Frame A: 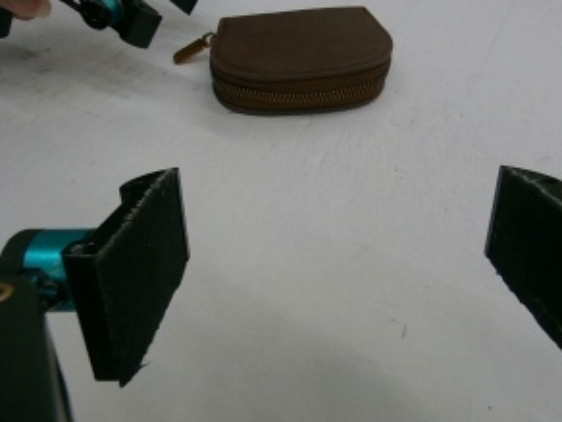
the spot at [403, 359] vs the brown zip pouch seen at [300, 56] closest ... The spot at [403, 359].
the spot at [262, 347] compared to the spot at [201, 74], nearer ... The spot at [262, 347].
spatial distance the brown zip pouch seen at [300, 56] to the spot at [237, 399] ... 18 cm.
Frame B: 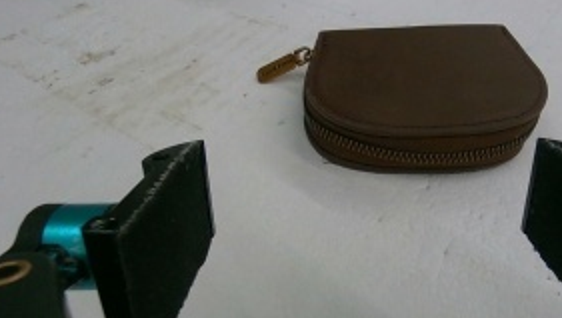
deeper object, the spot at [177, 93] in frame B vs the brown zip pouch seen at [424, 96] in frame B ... The spot at [177, 93] in frame B.
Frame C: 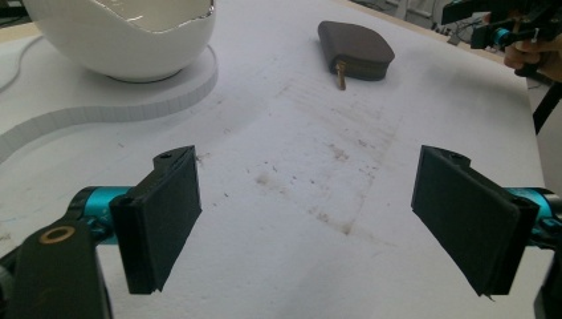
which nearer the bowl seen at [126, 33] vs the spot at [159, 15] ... The bowl seen at [126, 33].
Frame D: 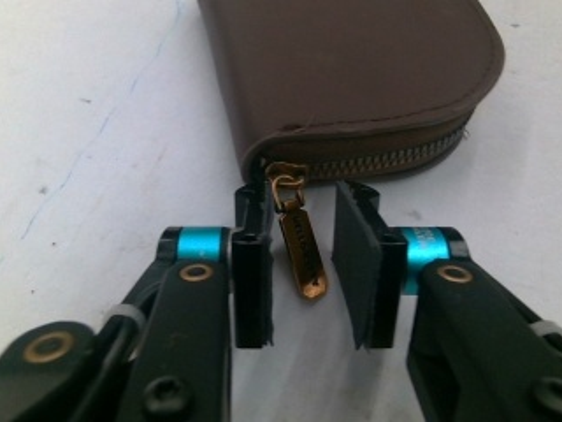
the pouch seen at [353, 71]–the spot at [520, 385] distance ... 9 cm.
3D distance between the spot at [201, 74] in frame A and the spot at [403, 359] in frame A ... 22 cm.
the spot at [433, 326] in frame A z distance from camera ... 15 cm.
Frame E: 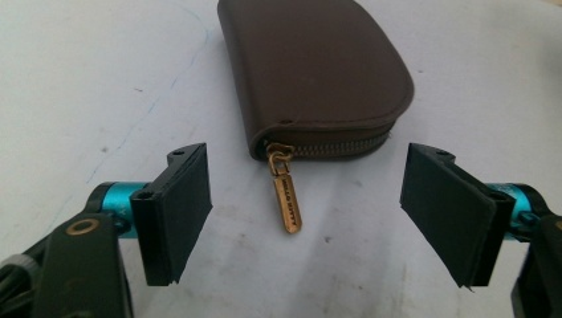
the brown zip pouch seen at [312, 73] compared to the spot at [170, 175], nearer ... The spot at [170, 175].
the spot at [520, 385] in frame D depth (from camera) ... 5 cm.
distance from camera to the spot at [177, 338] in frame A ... 15 cm.
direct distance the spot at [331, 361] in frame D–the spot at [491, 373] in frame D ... 5 cm.
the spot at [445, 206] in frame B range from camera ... 17 cm.
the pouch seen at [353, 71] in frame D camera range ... 11 cm.
